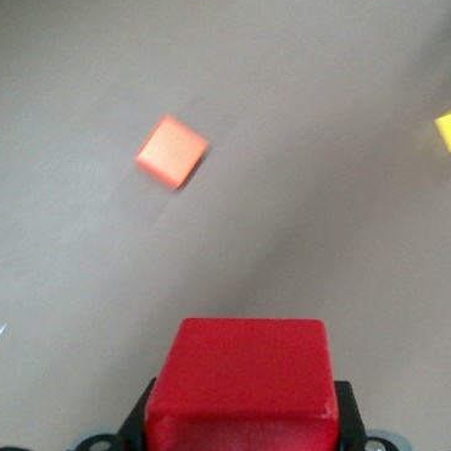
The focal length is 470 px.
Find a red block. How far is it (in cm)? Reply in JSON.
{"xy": [241, 410], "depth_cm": 12.4}
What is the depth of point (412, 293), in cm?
58.8
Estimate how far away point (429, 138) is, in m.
0.60
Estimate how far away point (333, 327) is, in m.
0.55
